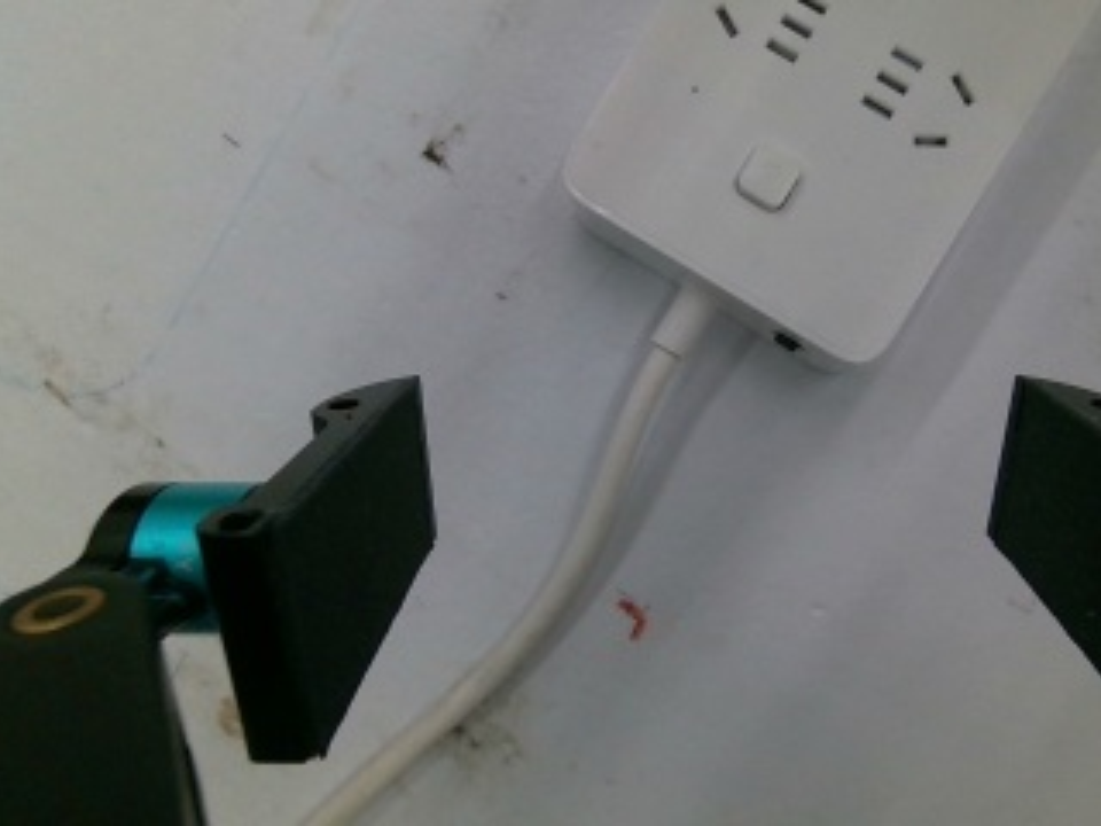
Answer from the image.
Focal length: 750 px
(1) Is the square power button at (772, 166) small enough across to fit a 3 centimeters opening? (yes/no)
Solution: yes
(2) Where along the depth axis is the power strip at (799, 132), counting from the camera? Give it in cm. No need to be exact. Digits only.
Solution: 17
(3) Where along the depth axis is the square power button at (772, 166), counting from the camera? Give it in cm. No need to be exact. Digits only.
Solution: 17
